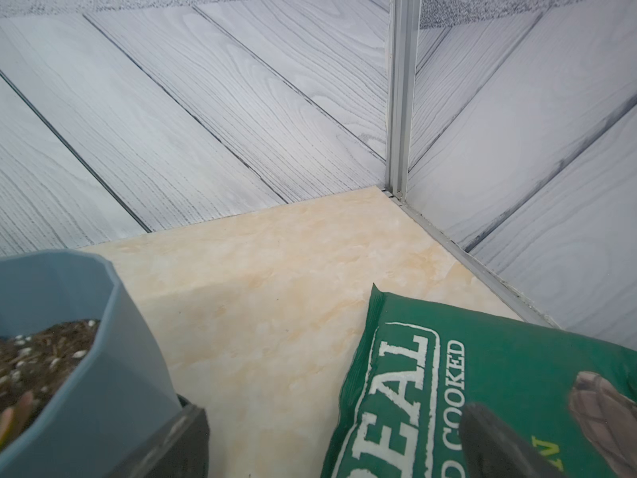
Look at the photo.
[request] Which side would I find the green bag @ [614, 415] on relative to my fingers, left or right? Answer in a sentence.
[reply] I'm going with right.
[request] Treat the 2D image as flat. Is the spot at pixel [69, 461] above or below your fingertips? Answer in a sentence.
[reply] The spot at pixel [69, 461] appears below the fingertips in the 2D image.
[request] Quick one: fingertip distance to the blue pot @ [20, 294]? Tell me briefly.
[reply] 0.156 m.
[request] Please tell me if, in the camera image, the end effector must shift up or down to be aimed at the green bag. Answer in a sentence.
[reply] Go down to aim at the green bag.
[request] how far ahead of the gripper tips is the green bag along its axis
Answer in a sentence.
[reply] The green bag is 0.032 m ahead.
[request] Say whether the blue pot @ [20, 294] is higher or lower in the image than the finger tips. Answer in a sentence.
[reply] The blue pot @ [20, 294] is higher in the image.
